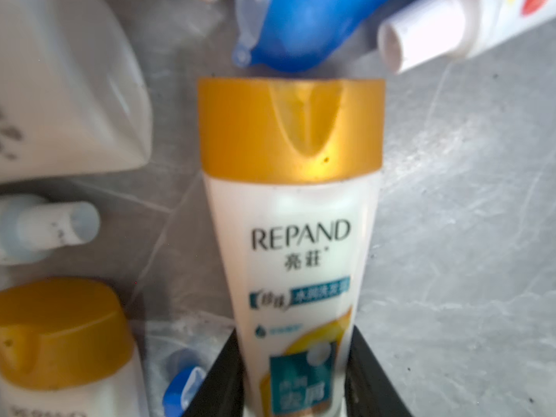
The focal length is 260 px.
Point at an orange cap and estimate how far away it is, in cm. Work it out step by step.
Position in the image: (61, 340)
Endpoints: (46, 279), (72, 386)
Apparent span = sqrt((72 - 46)^2 + (386 - 279)^2) = 110 px
Physical span ≈ 3.2 cm
Depth = focal length * physical span / apparent span = 260 * 3.2 / 110 = 7.6 cm
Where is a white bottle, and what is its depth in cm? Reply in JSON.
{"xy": [4, 230], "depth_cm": 6.3}
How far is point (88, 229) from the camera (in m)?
0.073
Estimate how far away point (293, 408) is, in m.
0.069
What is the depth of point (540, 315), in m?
0.105
